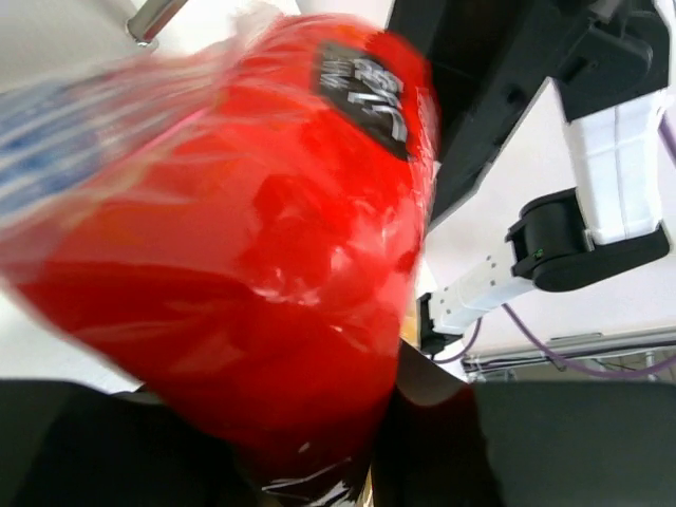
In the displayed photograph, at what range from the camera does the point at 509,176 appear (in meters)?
0.820

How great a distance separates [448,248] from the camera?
937 millimetres

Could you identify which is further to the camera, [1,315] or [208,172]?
[1,315]

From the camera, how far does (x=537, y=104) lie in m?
0.746

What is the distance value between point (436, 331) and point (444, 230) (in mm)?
342

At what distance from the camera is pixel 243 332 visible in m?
0.068

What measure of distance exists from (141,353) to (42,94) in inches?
14.87

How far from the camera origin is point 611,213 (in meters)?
0.370

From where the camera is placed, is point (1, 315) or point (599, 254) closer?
point (1, 315)

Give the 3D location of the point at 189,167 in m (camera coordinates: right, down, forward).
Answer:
(-0.027, -0.016, 0.075)

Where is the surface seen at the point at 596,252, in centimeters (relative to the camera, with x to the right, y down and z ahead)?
(25.4, -0.4, 40.5)

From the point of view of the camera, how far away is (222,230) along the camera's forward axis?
69 mm

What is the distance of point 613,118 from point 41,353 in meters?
0.473

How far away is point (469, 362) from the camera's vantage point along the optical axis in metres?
1.003

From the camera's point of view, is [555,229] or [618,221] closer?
[618,221]

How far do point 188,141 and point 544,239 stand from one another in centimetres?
44.1

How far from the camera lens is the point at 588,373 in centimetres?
90.3

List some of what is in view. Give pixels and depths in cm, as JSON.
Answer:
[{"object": "red bag", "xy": [264, 243], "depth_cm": 7.0}]
